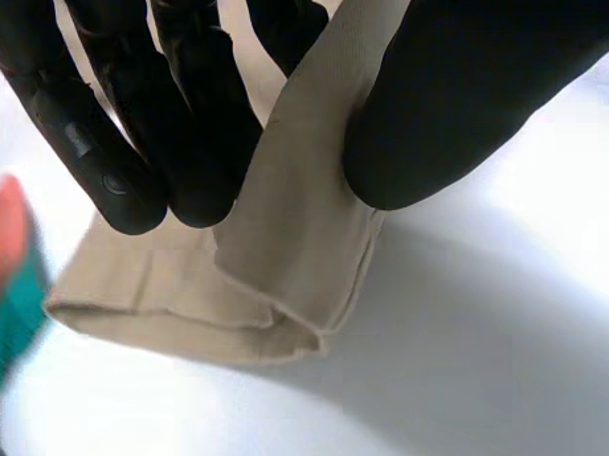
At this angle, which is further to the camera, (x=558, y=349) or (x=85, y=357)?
(x=85, y=357)

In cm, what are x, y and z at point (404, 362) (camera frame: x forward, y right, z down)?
(19.3, 3.6, 4.9)

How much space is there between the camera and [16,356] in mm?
281

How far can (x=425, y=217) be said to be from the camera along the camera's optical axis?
0.21 m

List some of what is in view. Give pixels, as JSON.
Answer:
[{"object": "garment", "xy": [297, 255]}]

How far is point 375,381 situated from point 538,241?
79 millimetres

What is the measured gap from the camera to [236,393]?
21.4 centimetres

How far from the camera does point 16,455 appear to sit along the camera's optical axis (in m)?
0.25

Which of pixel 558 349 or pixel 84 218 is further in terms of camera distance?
pixel 84 218

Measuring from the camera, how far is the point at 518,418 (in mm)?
173

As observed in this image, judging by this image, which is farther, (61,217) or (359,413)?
(61,217)

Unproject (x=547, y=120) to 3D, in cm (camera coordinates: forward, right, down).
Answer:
(21.7, 9.7, -4.3)

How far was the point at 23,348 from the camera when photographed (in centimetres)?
28.9

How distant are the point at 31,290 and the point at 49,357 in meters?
0.05

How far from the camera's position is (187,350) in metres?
0.23

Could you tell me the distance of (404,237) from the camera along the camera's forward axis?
21.4cm

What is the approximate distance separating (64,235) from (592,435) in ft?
0.99
